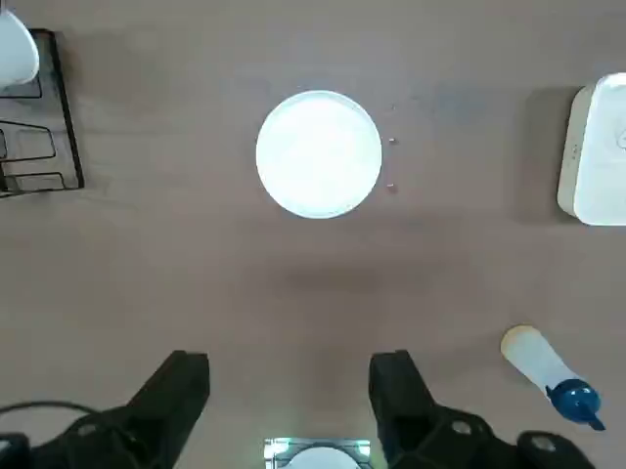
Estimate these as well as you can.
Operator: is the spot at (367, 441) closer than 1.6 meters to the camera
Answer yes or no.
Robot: yes
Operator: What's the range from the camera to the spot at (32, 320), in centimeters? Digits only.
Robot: 65.8
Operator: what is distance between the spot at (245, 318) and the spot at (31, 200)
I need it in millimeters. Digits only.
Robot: 392
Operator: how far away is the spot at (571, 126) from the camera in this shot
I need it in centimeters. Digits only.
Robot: 52.8
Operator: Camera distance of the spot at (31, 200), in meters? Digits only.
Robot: 0.603
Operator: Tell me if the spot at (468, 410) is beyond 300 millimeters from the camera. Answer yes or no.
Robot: yes
